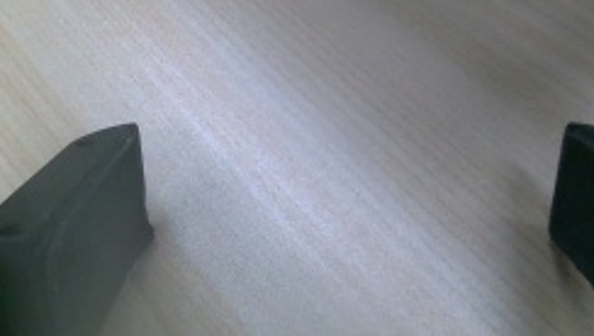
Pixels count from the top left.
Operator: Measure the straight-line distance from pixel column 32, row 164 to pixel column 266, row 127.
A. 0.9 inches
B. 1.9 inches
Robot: B. 1.9 inches
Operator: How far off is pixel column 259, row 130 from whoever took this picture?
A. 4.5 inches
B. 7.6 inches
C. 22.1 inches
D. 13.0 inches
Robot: A. 4.5 inches
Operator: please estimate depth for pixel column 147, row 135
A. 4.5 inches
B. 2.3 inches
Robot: A. 4.5 inches
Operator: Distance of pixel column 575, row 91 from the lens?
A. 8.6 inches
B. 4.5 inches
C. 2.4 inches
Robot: B. 4.5 inches
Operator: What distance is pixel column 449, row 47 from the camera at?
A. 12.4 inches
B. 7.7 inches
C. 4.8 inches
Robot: C. 4.8 inches
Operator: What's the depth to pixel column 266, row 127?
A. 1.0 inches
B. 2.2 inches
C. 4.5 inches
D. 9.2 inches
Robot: C. 4.5 inches
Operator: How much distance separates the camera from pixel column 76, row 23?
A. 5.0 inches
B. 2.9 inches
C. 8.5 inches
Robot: A. 5.0 inches
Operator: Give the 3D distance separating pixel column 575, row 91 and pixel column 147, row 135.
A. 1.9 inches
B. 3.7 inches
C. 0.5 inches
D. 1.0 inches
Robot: B. 3.7 inches
